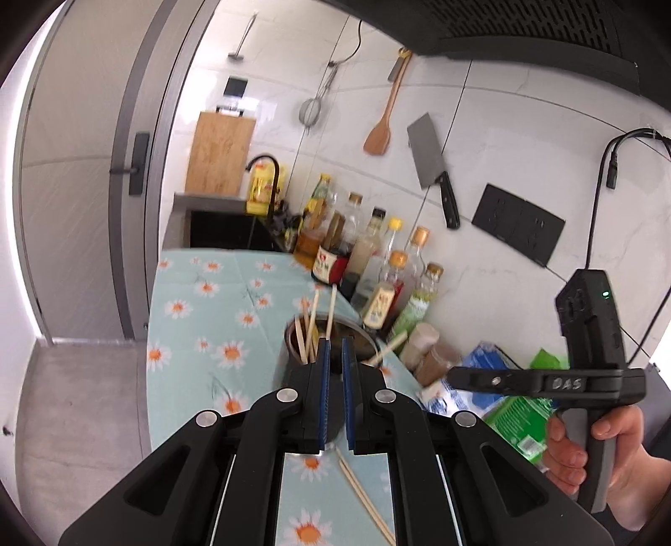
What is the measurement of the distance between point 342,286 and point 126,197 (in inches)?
40.59

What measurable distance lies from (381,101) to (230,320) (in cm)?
73.0

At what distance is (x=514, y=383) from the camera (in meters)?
0.134

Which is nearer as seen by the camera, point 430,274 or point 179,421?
point 179,421

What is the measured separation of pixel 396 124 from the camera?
606mm

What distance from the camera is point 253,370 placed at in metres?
0.391

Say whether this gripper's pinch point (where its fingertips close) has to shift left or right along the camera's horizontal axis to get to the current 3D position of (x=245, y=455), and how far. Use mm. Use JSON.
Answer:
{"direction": "left", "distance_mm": 23}

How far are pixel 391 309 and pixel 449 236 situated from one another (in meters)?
0.203

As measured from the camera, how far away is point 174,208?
90.6cm

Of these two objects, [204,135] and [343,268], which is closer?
[343,268]

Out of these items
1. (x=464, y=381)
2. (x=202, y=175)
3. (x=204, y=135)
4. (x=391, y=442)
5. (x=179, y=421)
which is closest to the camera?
(x=391, y=442)

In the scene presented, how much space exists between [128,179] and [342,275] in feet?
3.336

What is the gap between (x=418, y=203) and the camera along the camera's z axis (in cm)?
56.5

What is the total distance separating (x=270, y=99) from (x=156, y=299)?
96.0cm

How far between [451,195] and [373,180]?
0.279m

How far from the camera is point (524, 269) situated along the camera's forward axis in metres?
0.365

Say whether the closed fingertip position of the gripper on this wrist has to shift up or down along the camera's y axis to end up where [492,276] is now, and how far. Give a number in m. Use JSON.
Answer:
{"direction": "up", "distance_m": 0.043}

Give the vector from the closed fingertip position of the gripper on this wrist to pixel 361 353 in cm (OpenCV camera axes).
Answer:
(2.9, 5.2, 16.9)

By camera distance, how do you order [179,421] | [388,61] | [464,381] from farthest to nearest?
[388,61], [179,421], [464,381]

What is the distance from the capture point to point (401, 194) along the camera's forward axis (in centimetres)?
60.6

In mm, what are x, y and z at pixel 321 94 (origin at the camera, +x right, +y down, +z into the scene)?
(-72, -836, 942)

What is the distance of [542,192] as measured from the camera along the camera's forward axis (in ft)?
1.058

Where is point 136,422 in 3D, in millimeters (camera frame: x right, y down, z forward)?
(-971, 683, 824)

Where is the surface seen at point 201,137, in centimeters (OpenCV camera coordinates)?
(-56.2, -59.6, 84.6)

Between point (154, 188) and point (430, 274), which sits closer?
point (430, 274)

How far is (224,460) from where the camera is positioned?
60 mm

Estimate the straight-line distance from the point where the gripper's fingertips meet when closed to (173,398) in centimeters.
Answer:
30.8
